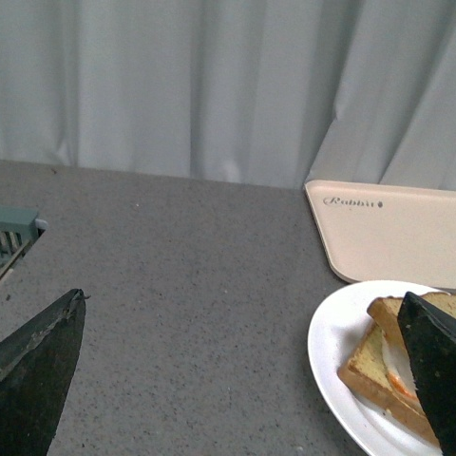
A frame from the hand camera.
* **left/right shift for the stacked slices at (374,361):** 137 mm right
* **the plate at (332,347) offset from gripper (L/R):** 109 mm right
* **the plate at (332,347) distance along gripper axis:** 170 mm
* **the stacked slices at (374,361) ahead of fingertips along the gripper's axis:** 146 mm
* **Wrist-cam up/down from the tool axis toward the stacked slices at (374,361):** Down
